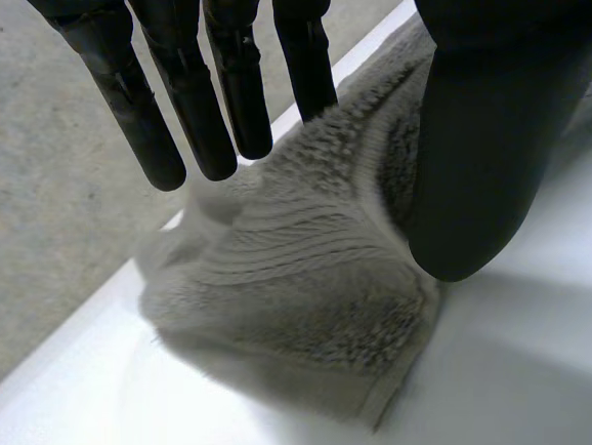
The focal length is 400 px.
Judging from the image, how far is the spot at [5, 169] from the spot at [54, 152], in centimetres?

It comes to 6.0 cm.

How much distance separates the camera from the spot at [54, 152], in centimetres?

Approximately 53.1 cm.

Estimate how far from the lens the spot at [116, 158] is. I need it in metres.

0.566 m, roughly.

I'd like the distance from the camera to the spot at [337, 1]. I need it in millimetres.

That's 712 mm.

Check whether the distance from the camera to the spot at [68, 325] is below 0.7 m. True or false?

True.

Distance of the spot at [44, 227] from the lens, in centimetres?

Roughly 53.2 cm from the viewpoint.

